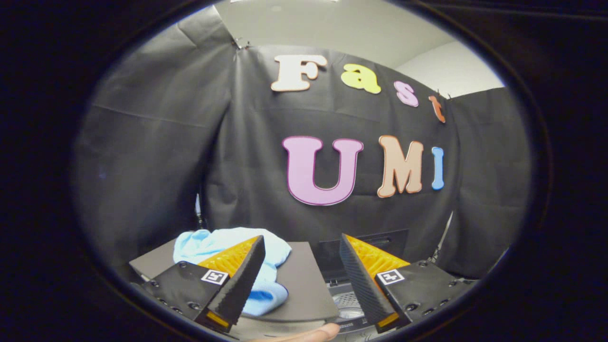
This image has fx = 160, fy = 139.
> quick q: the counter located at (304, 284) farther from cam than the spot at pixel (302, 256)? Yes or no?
No
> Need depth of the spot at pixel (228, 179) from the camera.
The spot at pixel (228, 179) sits about 52.6 centimeters away.
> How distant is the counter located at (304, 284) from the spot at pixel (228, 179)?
Roughly 47.6 centimeters.
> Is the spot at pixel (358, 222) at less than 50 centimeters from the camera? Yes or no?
No
